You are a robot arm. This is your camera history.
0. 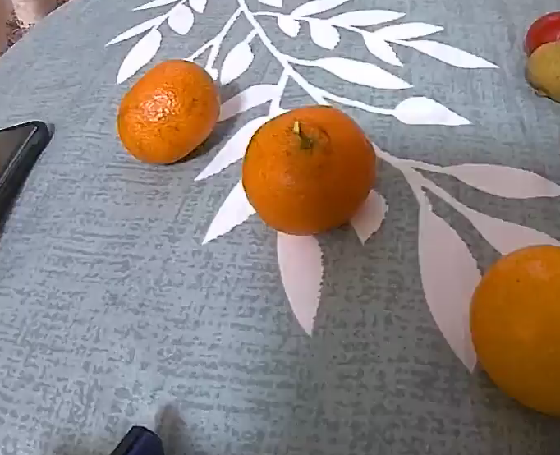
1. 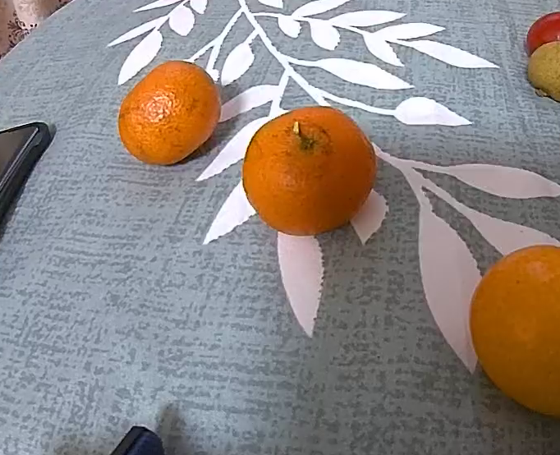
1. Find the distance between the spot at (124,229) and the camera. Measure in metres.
0.168 m
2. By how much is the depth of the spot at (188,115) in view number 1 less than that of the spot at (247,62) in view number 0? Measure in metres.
0.059 m
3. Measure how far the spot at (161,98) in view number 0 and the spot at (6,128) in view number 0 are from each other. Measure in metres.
0.107 m
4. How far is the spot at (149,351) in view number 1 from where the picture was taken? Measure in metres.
0.132 m
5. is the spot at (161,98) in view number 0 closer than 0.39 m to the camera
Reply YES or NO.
YES
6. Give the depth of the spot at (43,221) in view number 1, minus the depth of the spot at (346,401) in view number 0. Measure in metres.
0.067 m
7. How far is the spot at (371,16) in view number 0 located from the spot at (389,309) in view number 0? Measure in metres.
0.178 m
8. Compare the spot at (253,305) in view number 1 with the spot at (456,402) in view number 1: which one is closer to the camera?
The spot at (456,402) in view number 1
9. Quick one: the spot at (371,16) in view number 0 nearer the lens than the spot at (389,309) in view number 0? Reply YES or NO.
NO
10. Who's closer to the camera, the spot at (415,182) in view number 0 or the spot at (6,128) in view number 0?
The spot at (415,182) in view number 0
